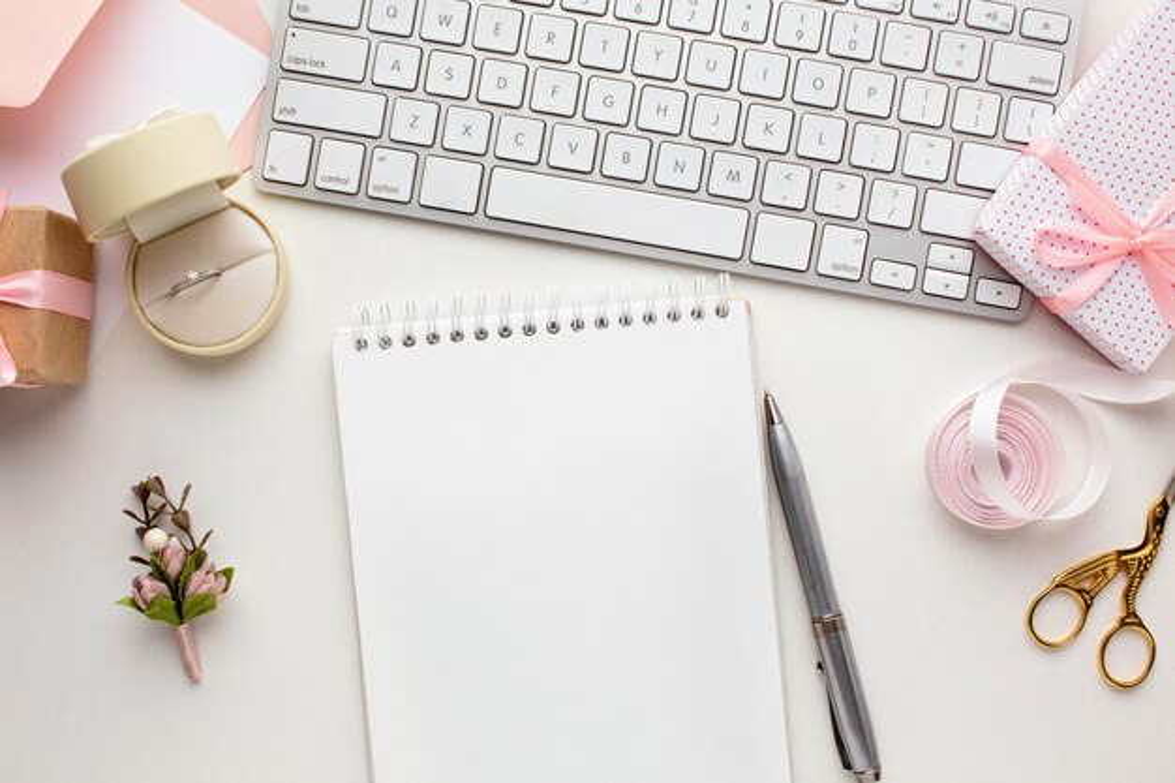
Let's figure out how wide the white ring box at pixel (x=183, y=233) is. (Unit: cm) ~4 centimetres.
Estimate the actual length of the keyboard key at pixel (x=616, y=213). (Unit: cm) ~9 centimetres.
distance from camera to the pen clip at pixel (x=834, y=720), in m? ~0.62 metres.
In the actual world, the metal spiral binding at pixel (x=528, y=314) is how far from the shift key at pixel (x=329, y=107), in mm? ~100 millimetres.
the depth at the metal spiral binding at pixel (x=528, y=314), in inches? ~25 inches.
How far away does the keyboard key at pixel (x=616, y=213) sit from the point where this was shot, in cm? ~63 centimetres.
